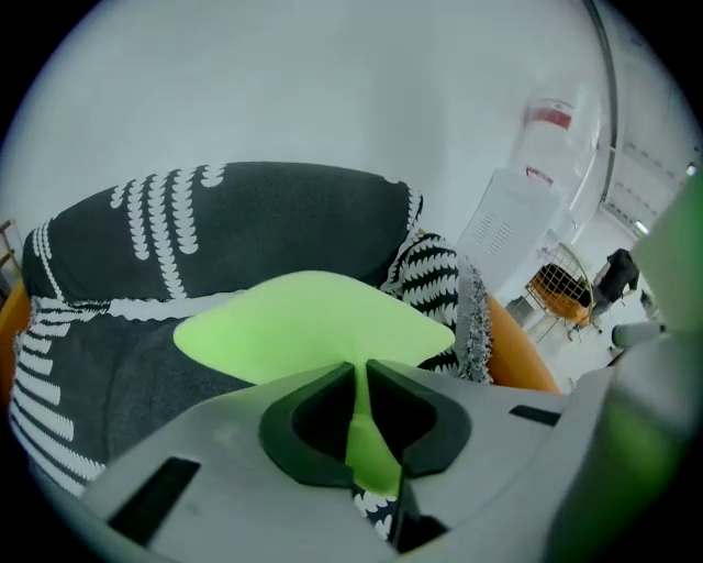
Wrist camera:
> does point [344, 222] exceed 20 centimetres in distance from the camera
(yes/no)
Yes
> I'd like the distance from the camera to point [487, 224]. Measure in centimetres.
About 52.3 centimetres
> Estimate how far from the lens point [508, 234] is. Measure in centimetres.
About 44.9 centimetres
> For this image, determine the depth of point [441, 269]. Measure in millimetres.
About 358 millimetres
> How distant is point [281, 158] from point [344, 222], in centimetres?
About 19.8 centimetres
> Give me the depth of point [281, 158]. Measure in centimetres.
About 29.1 centimetres
